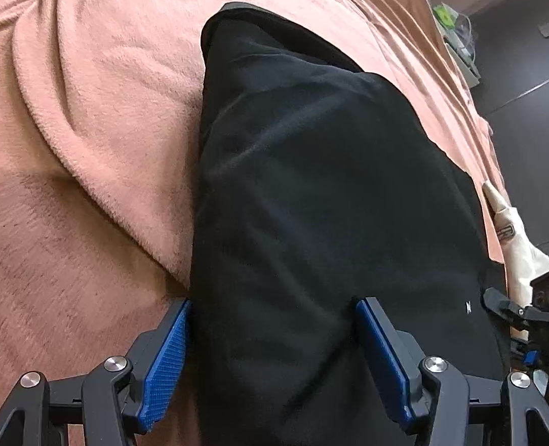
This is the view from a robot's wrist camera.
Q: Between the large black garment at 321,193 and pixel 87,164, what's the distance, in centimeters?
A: They're about 10.2 centimetres apart.
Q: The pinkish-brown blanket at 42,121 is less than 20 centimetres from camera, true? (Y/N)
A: Y
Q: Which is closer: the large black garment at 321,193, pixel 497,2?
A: Looks like the large black garment at 321,193.
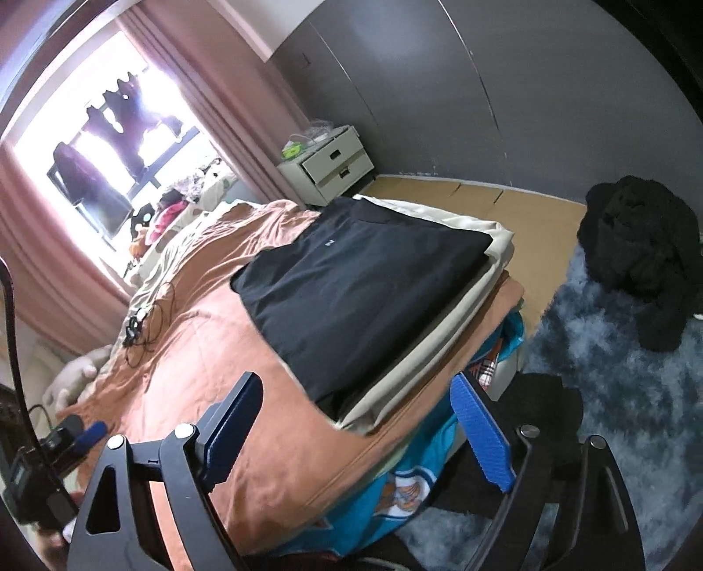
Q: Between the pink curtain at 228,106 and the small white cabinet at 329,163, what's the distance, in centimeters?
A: They're about 80.0 centimetres apart.
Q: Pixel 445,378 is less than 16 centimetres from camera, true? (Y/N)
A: N
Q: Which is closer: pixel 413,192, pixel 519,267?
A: Looks like pixel 519,267.
